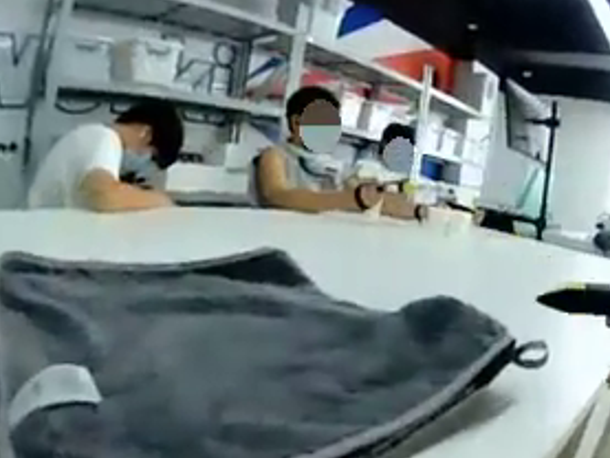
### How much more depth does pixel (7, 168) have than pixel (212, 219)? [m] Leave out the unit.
1.30

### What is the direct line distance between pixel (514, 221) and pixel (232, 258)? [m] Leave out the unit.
2.43

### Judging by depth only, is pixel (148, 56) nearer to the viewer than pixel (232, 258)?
No

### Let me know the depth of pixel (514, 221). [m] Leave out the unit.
2.57

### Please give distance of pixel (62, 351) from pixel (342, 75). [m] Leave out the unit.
4.46

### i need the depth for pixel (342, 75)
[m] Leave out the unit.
4.42

